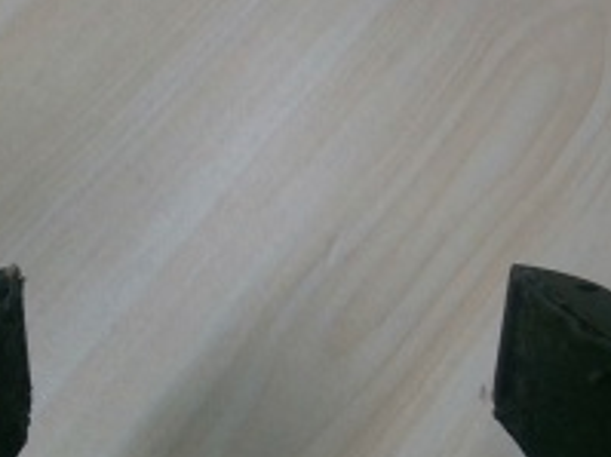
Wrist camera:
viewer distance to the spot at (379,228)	164mm
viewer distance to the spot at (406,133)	176mm
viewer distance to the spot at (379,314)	155mm
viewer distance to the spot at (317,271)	158mm
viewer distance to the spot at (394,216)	166mm
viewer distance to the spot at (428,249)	164mm
